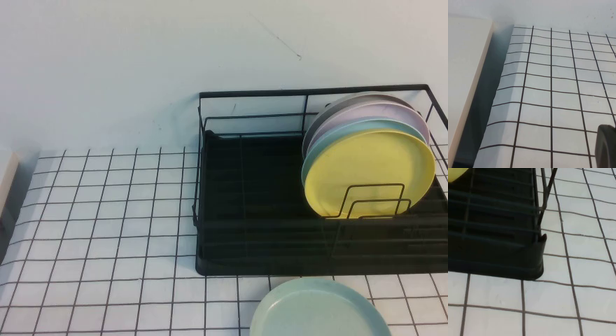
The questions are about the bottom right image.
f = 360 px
So how much further back is the gridded table seen at [606, 281] than the spot at [455, 321], then? (in inches)
From the camera, the gridded table seen at [606, 281] is more distant than the spot at [455, 321] by 3.1 inches.
So how much further back is the spot at [509, 190] than the spot at [611, 327], then? (in inches)
From the camera, the spot at [509, 190] is more distant than the spot at [611, 327] by 3.7 inches.
What's the as-the-crow-flies distance from the spot at [455, 321] to the gridded table seen at [606, 281]? (in inches)
The real-world distance between the spot at [455, 321] and the gridded table seen at [606, 281] is approximately 6.6 inches.
Please report the distance between the lens and the spot at [462, 184]. (in inches)
The camera sees the spot at [462, 184] at a depth of 16.8 inches.
The spot at [585, 244] is how far from the camera? (in inches)
Along the camera's viewing axis, the spot at [585, 244] is 16.8 inches out.
Camera-to-spot at [570, 329] range? (in inches)
Seen from the camera, the spot at [570, 329] lies at a depth of 13.1 inches.
How far apart are the spot at [570, 329] and the spot at [509, 190] in real space, point to point? (in inches)
Straight-line distance, the spot at [570, 329] to the spot at [509, 190]: 7.5 inches.
